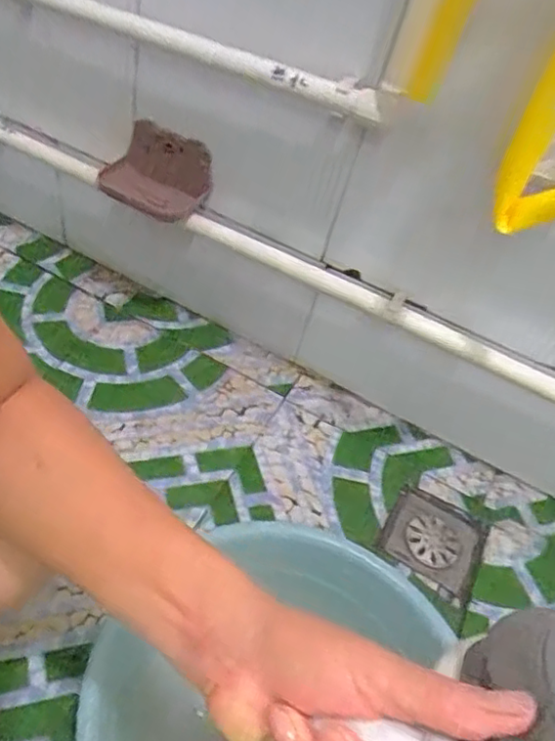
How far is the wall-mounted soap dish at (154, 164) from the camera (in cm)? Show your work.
Opposite edges: (107, 165), (197, 209)
Physical size ≈ 13.2 cm
Size in the image = √((197 − 107)² + (209 − 165)²) = 100 px
Focal length ≈ 610 px
Distance from the camera = focal length × physical size / size in the image = 610 × 13.2 / 100 = 80.5 cm
